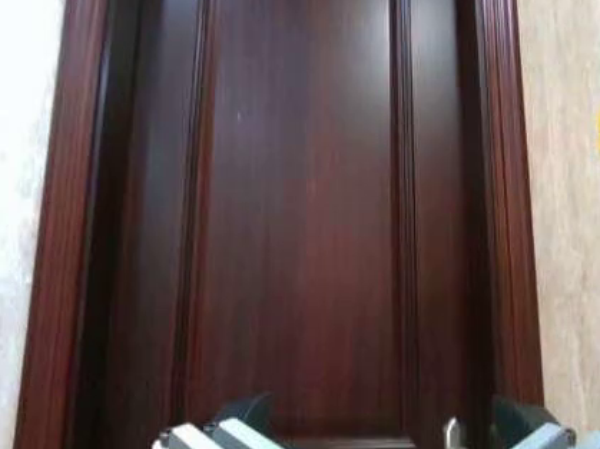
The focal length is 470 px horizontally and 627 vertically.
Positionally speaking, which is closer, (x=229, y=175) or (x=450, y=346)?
(x=450, y=346)

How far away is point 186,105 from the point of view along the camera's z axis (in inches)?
38.17

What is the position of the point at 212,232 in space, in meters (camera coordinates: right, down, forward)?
(-0.163, 0.012, 0.910)

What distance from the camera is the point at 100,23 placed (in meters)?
0.88

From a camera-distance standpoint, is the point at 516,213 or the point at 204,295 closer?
the point at 516,213

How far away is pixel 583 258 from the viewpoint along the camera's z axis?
2.557ft

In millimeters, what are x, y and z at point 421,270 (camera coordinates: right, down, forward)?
(236, 67, 878)

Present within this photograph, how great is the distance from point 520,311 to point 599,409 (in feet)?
0.60

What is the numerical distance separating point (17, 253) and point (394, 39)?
75.9cm

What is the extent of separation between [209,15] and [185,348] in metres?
0.52

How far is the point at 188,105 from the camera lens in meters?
0.97

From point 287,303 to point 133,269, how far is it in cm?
28.4

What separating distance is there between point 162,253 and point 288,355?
275 mm

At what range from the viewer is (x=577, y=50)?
0.87 meters

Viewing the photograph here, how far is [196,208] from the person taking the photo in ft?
3.02

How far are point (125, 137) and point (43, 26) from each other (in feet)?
0.66

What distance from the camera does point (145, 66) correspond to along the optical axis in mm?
987

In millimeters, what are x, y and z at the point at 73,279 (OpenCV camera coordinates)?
(-353, 66, 777)

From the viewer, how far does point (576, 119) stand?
2.757 ft

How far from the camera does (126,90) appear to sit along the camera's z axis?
3.077 feet

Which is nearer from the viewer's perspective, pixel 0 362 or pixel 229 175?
pixel 0 362
